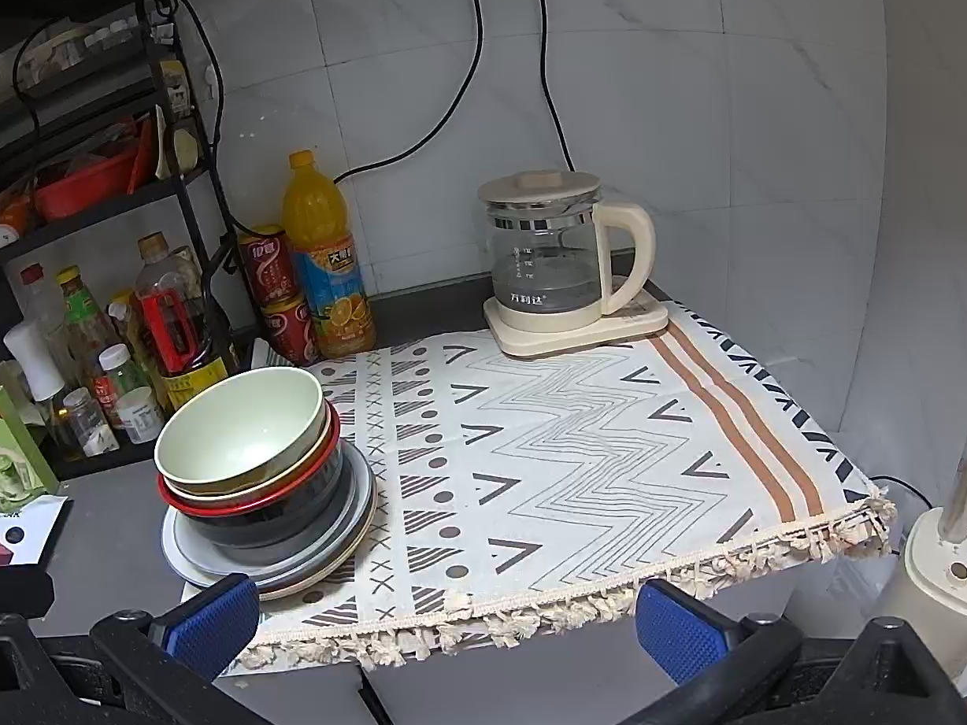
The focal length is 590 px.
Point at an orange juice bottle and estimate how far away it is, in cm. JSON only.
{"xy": [316, 220], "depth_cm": 66.5}
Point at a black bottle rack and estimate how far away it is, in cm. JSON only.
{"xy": [120, 82], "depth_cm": 56.2}
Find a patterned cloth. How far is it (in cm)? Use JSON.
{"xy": [539, 486], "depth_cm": 52.2}
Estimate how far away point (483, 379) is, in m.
0.678
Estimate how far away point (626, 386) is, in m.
0.617
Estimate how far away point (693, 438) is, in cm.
53.5
